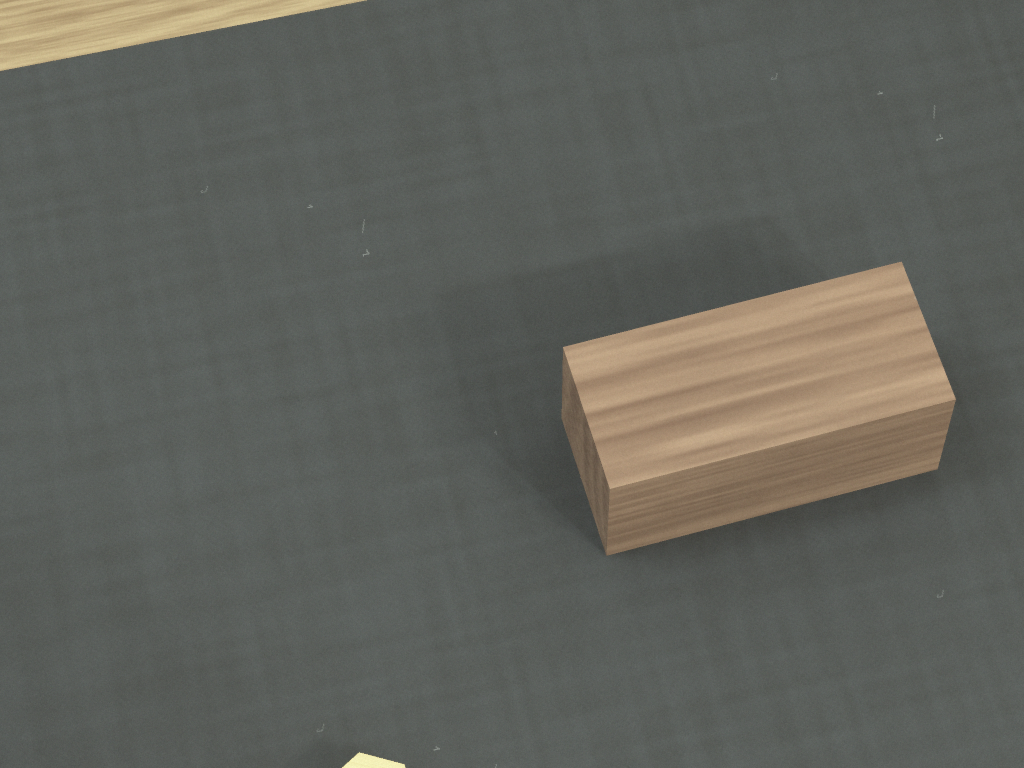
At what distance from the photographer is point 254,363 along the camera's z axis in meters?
0.79

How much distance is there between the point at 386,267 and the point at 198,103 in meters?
0.07

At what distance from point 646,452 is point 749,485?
3.1 centimetres

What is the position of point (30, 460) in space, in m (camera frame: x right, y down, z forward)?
(-0.120, 0.019, 0.781)

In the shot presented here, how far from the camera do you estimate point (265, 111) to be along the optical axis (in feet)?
2.72

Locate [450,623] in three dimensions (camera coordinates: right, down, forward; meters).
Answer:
(-0.015, 0.058, 0.760)

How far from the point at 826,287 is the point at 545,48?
0.12 meters

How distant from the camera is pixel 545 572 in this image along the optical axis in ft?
2.51

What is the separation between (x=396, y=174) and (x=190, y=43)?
0.228ft

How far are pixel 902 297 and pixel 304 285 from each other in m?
0.15

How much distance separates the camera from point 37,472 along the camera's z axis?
0.78 m

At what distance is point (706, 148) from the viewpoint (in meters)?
0.82

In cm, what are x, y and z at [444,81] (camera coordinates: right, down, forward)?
(-1.8, -8.1, 83.2)

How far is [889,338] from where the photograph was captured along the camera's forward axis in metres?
0.75

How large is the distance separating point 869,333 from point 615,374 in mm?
62

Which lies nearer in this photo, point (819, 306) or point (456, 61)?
point (819, 306)

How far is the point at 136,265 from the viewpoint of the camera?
806mm

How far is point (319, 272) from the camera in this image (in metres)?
0.81

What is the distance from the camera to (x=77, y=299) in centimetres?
80.2

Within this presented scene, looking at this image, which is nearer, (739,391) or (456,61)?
(739,391)

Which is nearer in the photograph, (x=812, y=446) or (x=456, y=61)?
(x=812, y=446)
